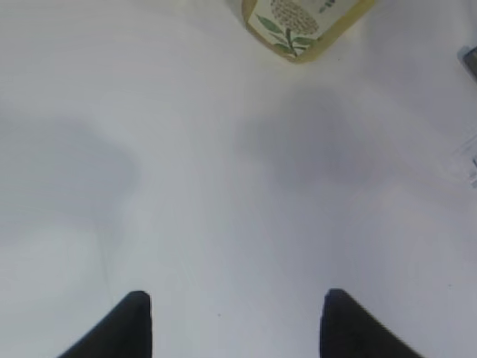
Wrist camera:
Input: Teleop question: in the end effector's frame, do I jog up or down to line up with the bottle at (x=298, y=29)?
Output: You'd move up.
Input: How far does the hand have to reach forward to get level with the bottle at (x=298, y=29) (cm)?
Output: 13.3 cm ahead.
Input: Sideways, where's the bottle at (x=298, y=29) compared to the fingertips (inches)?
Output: About 1.2 in right, I think.
